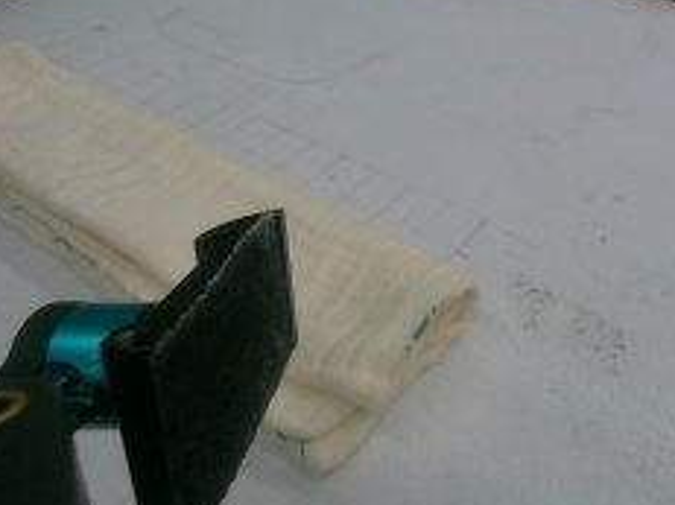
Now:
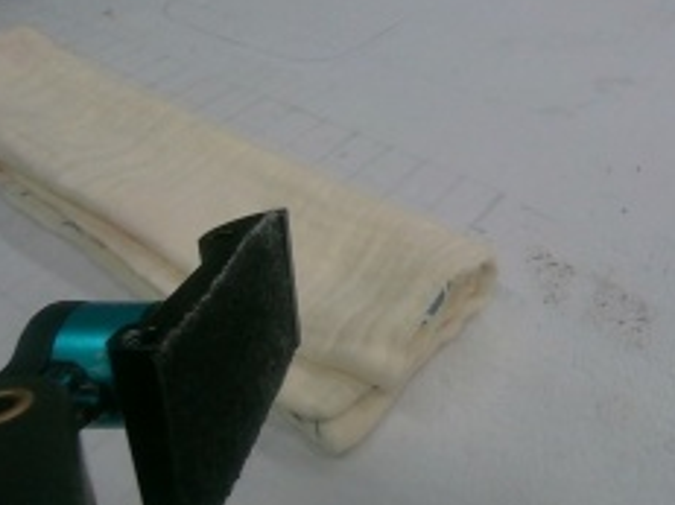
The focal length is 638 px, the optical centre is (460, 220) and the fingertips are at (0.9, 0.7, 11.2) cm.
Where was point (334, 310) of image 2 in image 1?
[321, 333]
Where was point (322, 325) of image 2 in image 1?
[309, 347]
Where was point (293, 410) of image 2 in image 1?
[279, 430]
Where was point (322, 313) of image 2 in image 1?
[309, 335]
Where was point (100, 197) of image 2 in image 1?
[92, 214]
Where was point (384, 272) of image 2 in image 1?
[370, 296]
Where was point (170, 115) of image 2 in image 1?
[163, 133]
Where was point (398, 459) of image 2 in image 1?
[380, 480]
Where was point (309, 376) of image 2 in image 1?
[295, 397]
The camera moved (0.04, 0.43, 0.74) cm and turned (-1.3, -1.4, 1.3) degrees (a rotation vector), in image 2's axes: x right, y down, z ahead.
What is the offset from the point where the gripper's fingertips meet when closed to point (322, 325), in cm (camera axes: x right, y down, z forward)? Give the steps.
In image 1: (309, 347)
Lens distortion: small
Corrected for the turn = (309, 347) rotated by (1.3, 1.4, -1.3) degrees = (329, 335)
Shift in y = 335 − 325 = 10 px
Pixels from centre = 335 − 220 = 115 px
Depth = (focal length × move down − pixels from centre × move ahead) ÷ shift = (638 × 0.43 − 115 × 0.74) ÷ 10 = (274.34 − 85.1) ÷ 10 = 189.24 ÷ 10 = 18.9 cm
Right of the camera = (x − centre x) × depth ÷ focal length = (322 − 460) × 18.9 ÷ 638 = -4.1 cm
Down from the camera = (y − centre y) × depth ÷ focal length = (325 − 220) × 18.9 ÷ 638 = 3.1 cm
Offset = (right, down, depth) − fingertips = (-4.1, 3.1, 18.9) − (0.9, 0.7, 11.2) = (-5.0, 2.4, 7.7) cm
Would closing now pinch that exact spot? no
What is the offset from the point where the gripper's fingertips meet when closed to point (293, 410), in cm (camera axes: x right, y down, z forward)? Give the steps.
In image 1: (279, 430)
Lens distortion: small
Corrected for the turn = (279, 430) rotated by (1.3, 1.4, -1.3) degrees = (302, 417)
Shift in x = 302 − 293 = 9 px, too small to triangulate
Estimated depth ≈ 17.7 cm
Right of the camera = (x − centre x) × depth ÷ focal length = (293 − 460) × 17.7 ÷ 638 = -4.6 cm
Down from the camera = (y − centre y) × depth ÷ focal length = (410 − 220) × 17.7 ÷ 638 = 5.3 cm
Offset = (right, down, depth) − fingertips = (-4.6, 5.3, 17.7) − (0.9, 0.7, 11.2) = (-5.5, 4.6, 6.5) cm
Would closing now pinch that exact spot? no
